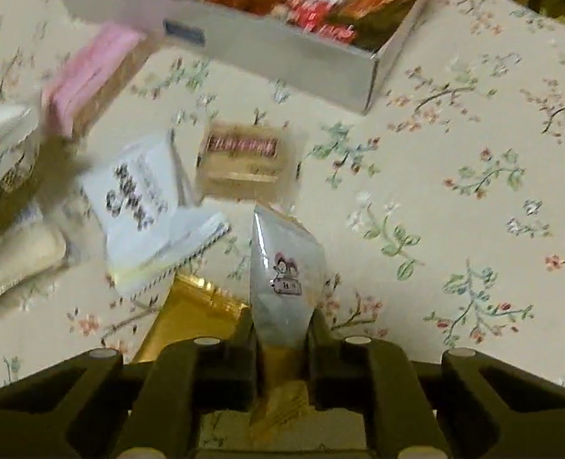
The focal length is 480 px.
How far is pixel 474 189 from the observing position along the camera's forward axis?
24.9 cm

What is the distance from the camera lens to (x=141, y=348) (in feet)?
0.68

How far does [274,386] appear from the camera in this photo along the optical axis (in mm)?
124

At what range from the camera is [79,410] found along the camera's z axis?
0.217ft

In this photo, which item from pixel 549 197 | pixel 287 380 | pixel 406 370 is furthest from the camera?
pixel 549 197

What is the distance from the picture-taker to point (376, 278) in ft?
0.74

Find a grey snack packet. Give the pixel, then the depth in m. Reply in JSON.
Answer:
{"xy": [286, 282], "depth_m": 0.131}

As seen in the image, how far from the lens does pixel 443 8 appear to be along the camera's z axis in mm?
319

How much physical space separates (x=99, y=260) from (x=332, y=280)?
11.7 centimetres

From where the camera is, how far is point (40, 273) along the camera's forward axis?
0.23 metres

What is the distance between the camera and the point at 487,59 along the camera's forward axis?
295 mm

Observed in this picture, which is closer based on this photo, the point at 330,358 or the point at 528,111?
the point at 330,358

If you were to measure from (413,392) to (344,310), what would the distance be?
145 mm

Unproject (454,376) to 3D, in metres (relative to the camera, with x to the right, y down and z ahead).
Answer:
(0.032, 0.028, 0.083)

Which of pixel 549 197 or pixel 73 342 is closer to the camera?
pixel 73 342

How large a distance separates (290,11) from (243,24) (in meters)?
0.04

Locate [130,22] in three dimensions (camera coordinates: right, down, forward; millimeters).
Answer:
(-105, -142, 295)

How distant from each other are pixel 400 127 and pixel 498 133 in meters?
0.06
